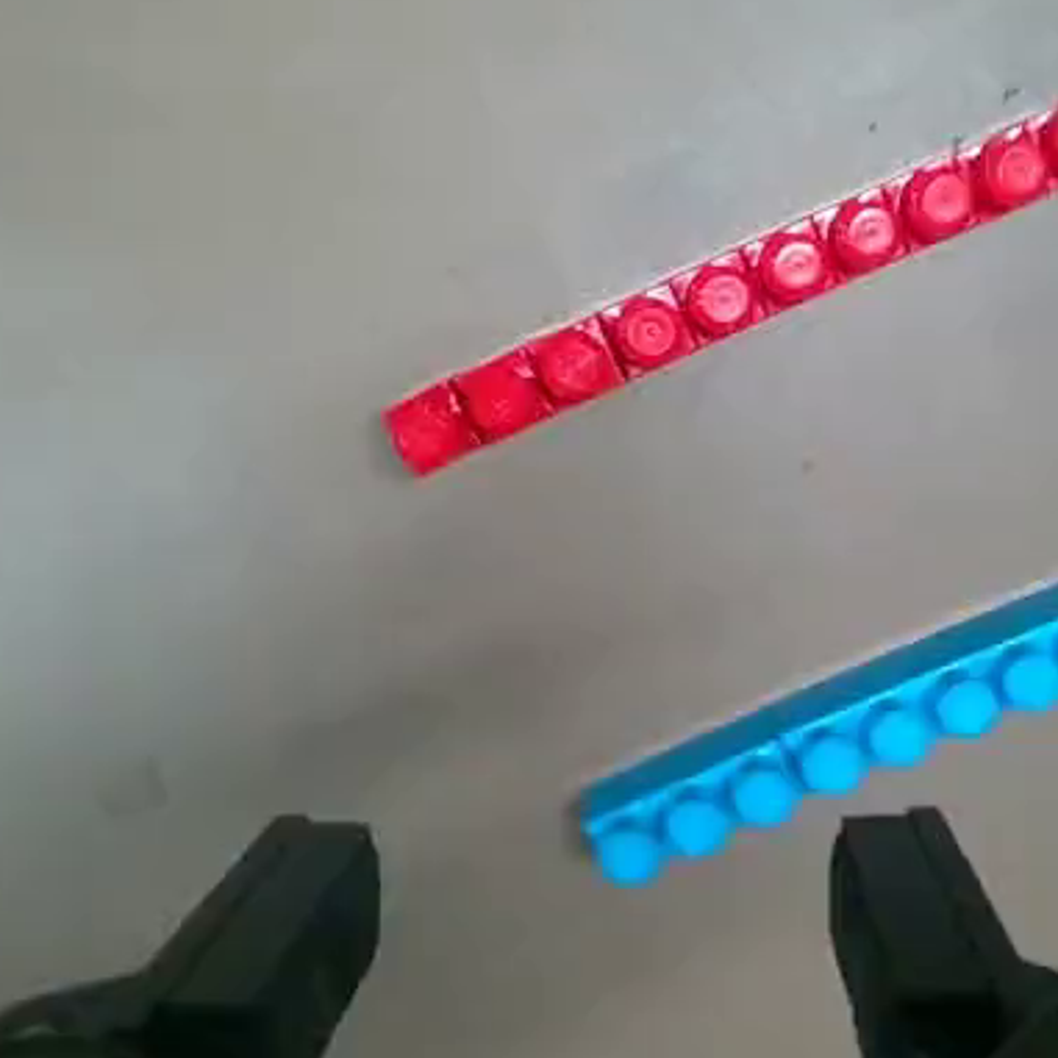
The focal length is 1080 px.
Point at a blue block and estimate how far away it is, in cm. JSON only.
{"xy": [740, 778], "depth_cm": 45.9}
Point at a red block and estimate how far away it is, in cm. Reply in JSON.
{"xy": [431, 431], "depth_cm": 42.4}
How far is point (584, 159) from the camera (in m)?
0.452
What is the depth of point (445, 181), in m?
0.450
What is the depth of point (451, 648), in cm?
49.1
